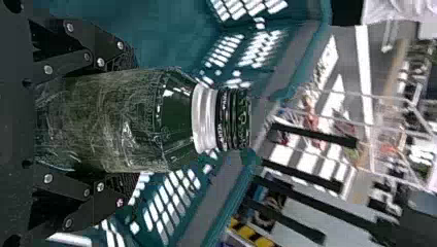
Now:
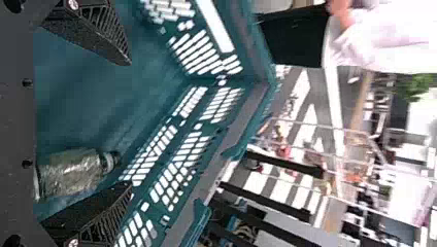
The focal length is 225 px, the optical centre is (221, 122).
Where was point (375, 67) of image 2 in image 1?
[431, 17]
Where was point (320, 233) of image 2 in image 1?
[350, 204]
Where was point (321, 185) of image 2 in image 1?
[350, 157]
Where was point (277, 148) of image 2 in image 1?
[304, 119]
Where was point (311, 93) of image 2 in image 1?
[340, 63]
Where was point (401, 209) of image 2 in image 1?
out of view
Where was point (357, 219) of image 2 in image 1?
[384, 196]
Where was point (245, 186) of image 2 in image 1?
[271, 159]
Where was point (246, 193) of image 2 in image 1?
[273, 165]
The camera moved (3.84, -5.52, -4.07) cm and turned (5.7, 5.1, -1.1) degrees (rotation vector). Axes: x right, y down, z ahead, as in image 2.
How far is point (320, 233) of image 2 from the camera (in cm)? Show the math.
In image 1: (350, 204)
Lens distortion: small
Corrected for the turn = (350, 204) rotated by (-5.7, -5.1, 1.1) degrees = (328, 228)
Disparity in x = 328 - 320 = 8 px, too small to triangulate
Depth ≈ 177.1 cm
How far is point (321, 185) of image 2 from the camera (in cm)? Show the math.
In image 1: (350, 157)
Lens distortion: small
Corrected for the turn = (350, 157) rotated by (-5.7, -5.1, 1.1) degrees = (326, 180)
Disparity in x = 326 - 321 = 5 px, too small to triangulate
Depth ≈ 201.0 cm
